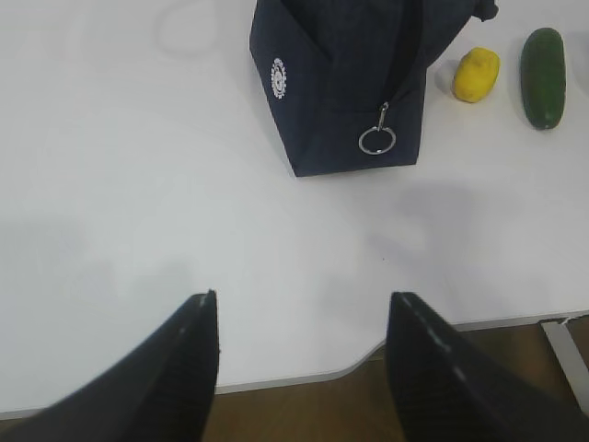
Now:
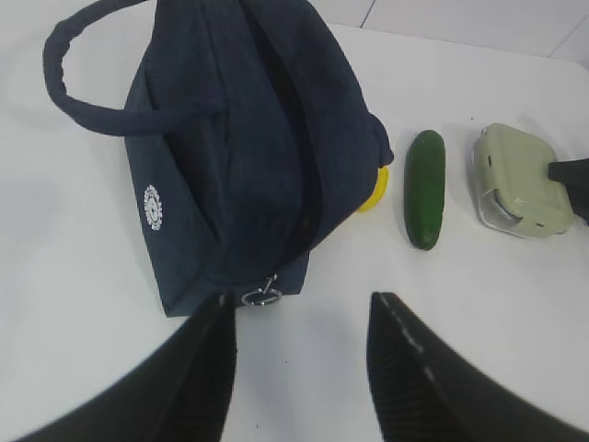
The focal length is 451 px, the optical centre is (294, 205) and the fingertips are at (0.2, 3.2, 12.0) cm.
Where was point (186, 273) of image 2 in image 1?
[308, 115]
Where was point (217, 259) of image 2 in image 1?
[332, 78]
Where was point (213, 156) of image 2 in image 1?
out of view
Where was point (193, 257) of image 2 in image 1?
[313, 94]
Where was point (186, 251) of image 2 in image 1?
[307, 95]
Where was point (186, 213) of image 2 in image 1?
[305, 57]
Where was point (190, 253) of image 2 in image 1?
[310, 93]
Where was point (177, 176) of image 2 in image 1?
[294, 27]
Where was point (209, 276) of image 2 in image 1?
[326, 103]
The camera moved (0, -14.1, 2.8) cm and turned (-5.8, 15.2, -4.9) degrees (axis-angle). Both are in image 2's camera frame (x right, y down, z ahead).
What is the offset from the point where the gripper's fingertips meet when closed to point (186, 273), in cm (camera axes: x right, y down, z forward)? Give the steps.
Same point in image 1: (308, 115)
Lens distortion: small
With the camera's turn undone = (308, 115) rotated by (5.8, -15.2, 4.9) degrees = (195, 60)
Disparity in y = 60 − 273 = -213 px
Pixels from centre = 60 − 205 = -145 px
Depth = (focal length × move down − pixels from centre × move ahead) ÷ disparity = (451 × (-14.1) − (-145) × 2.8) ÷ (-213) = (-6359.1 − (-406)) ÷ (-213) = -5953.1 ÷ (-213) = 27.9 cm
Right of the camera = (x − centre x) × depth ÷ focal length = (186 − 294) × 27.9 ÷ 451 = -6.7 cm
Down from the camera = (y − centre y) × depth ÷ focal length = (273 − 205) × 27.9 ÷ 451 = 4.2 cm
Offset = (right, down, depth) − fingertips = (-6.7, 4.2, 27.9) − (0.2, 3.2, 12.0) = (-6.9, 1.0, 15.9) cm
Between the fingers? no
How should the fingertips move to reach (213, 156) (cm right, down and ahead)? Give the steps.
Same point in image 1: out of view, so can't triangulate
Estimated depth ≈ 24.6 cm
Right of the camera = (x − centre x) × depth ÷ focal length = (213 − 294) × 24.6 ÷ 451 = -4.4 cm
Down from the camera = (y − centre y) × depth ÷ focal length = (156 − 205) × 24.6 ÷ 451 = -2.7 cm
Offset = (right, down, depth) − fingertips = (-4.4, -2.7, 24.6) − (0.2, 3.2, 12.0) = (-4.6, -5.9, 12.6) cm
Between the fingers? no
